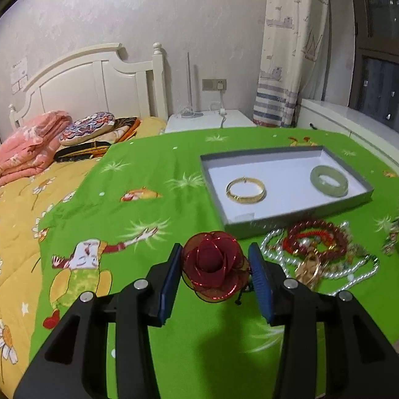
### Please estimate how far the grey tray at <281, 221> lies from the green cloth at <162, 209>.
Looks like 0.169m.

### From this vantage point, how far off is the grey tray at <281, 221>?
0.216m, roughly.

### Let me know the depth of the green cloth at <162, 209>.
The depth is 0.280m.

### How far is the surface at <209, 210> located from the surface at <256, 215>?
Approximately 0.067m.

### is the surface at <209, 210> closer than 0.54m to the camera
Yes.

